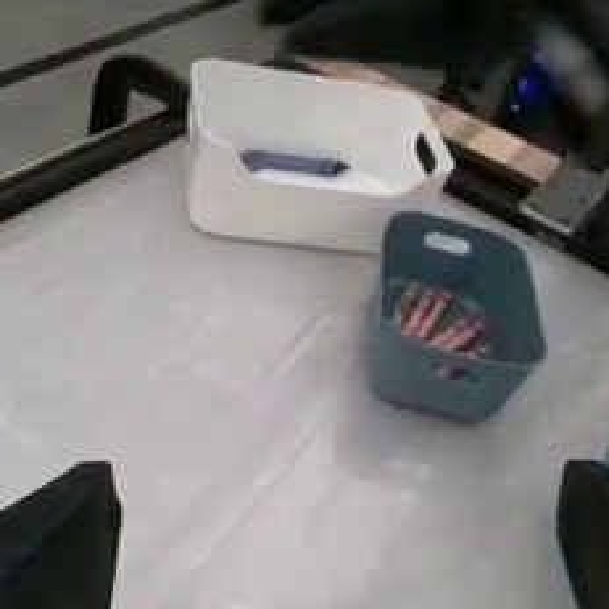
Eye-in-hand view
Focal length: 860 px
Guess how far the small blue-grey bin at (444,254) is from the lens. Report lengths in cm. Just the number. 64.5
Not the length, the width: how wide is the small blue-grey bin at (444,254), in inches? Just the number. 4.7
